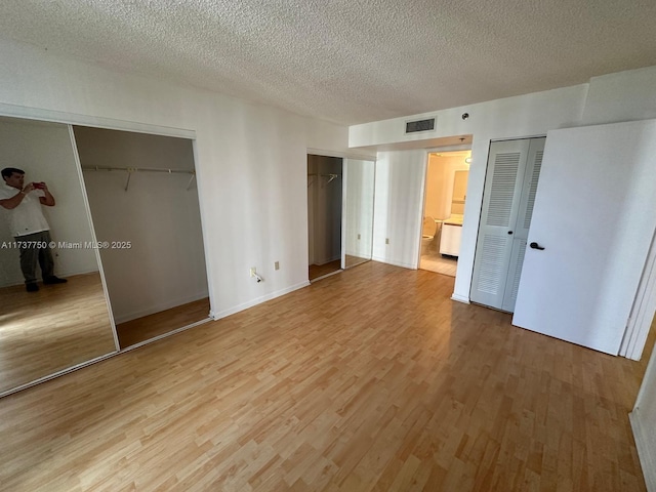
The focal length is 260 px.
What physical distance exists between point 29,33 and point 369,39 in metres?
2.10

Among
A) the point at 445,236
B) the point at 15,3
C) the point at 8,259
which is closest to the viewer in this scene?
the point at 15,3

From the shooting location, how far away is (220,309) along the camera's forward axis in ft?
9.76

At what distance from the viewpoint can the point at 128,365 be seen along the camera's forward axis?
7.25 ft

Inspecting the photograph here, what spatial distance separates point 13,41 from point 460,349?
13.4ft

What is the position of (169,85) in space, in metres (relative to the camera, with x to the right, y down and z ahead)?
(-1.44, -1.46, 2.34)

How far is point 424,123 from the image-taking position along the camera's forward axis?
3.36m

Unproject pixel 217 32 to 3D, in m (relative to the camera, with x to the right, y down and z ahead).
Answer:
(-0.67, -1.30, 1.57)

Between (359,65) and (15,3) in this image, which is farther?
(359,65)

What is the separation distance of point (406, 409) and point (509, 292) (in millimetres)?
2176

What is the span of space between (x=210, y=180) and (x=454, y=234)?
14.7 ft

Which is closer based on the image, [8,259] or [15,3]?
[15,3]

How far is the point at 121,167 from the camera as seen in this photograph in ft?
8.83

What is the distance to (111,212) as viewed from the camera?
8.86ft

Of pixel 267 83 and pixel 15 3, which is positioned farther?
pixel 267 83

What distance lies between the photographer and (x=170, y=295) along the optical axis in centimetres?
328

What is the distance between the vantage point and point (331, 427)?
163 centimetres

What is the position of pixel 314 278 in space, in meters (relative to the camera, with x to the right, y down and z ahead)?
(-0.23, 0.54, 4.31)

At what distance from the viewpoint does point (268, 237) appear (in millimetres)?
3338

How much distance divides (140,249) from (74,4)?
2.25 meters

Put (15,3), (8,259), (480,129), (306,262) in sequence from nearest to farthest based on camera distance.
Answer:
(15,3), (8,259), (480,129), (306,262)

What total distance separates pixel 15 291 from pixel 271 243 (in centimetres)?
220

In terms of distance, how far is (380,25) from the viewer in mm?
1511
